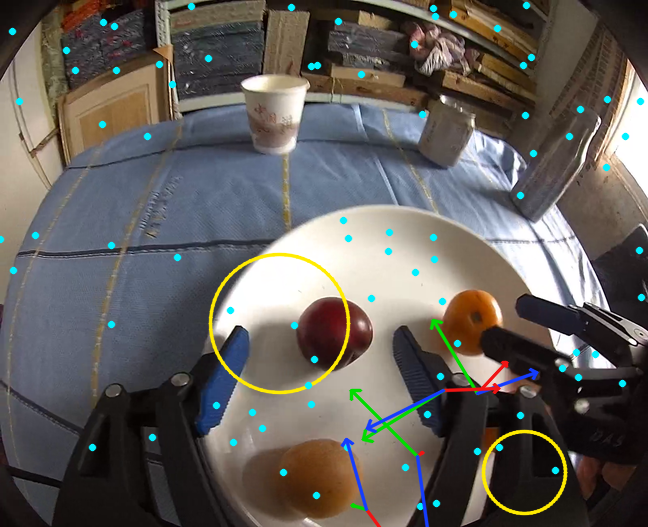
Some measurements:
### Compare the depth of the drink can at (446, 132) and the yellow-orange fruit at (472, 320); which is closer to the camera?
The yellow-orange fruit

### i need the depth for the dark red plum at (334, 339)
About 116 mm

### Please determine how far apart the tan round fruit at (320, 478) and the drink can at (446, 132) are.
About 355 mm

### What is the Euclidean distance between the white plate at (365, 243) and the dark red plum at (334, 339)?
About 84 mm

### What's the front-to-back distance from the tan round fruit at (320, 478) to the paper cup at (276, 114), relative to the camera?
About 138 mm

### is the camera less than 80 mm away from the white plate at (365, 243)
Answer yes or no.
No

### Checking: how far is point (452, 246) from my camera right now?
About 184 mm

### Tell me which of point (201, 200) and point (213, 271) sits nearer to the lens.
Point (213, 271)

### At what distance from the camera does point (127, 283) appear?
About 158 mm

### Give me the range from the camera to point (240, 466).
About 92 mm

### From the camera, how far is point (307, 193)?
About 231 mm

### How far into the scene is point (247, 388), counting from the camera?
About 121 mm

